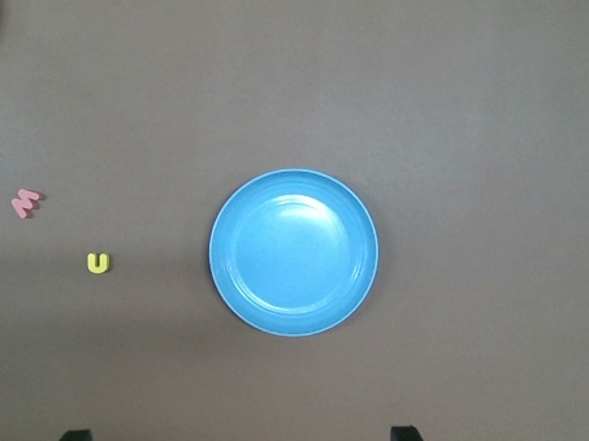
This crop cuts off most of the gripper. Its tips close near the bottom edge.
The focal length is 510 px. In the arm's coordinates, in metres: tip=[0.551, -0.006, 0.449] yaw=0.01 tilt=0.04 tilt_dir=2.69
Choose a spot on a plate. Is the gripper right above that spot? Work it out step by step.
Plate: pixel (293, 253)
Going straight down, the gripper lands at: (277, 264)
Offset right in the picture ≈ 0.020 m
Offset up in the picture ≈ 0.014 m
Picture right, in the arm's axes = (cos(yaw), sin(yaw)) = (cos(0.01), sin(0.01)) = (1.000, 0.010)
Picture up, in the arm's axes = (-sin(yaw), cos(yaw)) = (-0.010, 1.000)
Move = offset right · picture right + offset up · picture up = 0.020 · (1.000, 0.010) + 0.014 · (-0.010, 1.000) = (0.020, 0.014) m
Target = tip + move = (0.551, -0.006) + (0.020, 0.014) = (0.571, 0.008) m
Distance to move = √(0.020² + 0.014²) = 0.024 m
Lined up (within 0.02 m)? 0.024 ≥ 0.02, so no
